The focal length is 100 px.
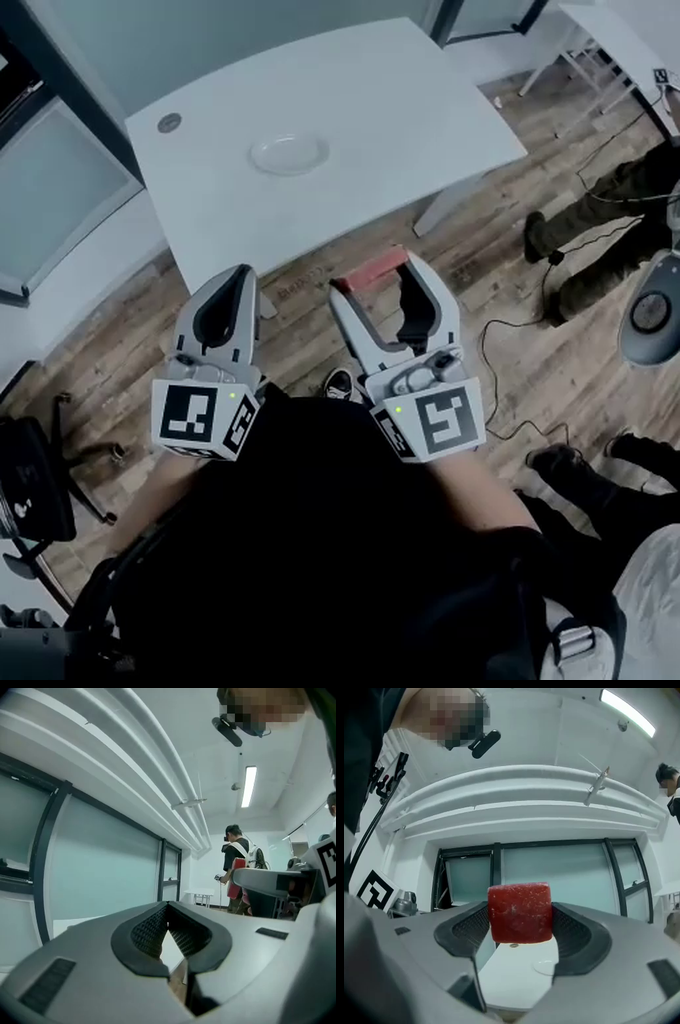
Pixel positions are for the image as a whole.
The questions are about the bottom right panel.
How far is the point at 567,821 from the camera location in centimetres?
102.4

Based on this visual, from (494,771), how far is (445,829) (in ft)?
3.094

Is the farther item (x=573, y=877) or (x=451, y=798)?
(x=573, y=877)

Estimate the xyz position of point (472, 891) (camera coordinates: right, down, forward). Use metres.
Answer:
(-0.562, 0.503, 1.316)

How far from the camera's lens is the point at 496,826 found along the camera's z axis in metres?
1.071

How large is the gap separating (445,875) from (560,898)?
1633 mm

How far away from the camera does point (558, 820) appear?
3.404 ft

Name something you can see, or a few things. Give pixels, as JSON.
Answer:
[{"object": "plate", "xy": [547, 964]}]

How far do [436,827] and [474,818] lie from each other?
0.589 meters

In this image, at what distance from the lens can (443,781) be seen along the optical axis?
66.2 cm

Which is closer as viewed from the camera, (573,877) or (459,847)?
(573,877)

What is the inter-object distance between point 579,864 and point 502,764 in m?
1.401

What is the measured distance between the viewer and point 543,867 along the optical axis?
3.956 feet

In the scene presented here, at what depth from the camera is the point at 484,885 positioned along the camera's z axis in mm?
1318

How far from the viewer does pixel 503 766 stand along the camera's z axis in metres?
0.626

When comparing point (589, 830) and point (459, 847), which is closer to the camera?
point (589, 830)

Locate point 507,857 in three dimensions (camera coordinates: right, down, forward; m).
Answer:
(-0.056, 0.022, 1.293)

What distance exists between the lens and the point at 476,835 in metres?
1.081
